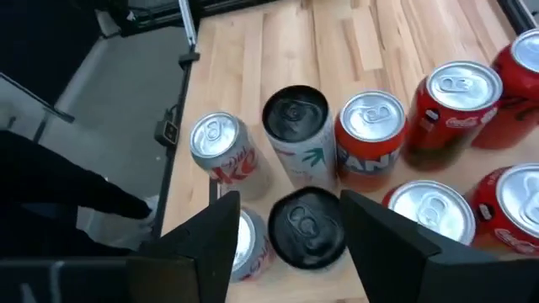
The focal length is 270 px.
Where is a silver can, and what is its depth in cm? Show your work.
Pixel: (225, 152)
Endpoints: (211, 177), (250, 138)
Size in the image = sqrt((250 - 211)**2 + (177 - 138)**2) = 55 px
True size ~ 5.7 cm
Depth = focal length * true size / size in the image = 270 * 5.7 / 55 = 28.0 cm
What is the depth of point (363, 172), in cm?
27.4
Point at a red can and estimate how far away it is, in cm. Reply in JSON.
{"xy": [515, 64], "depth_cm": 22.7}
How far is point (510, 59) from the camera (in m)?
0.23
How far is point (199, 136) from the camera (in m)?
0.28
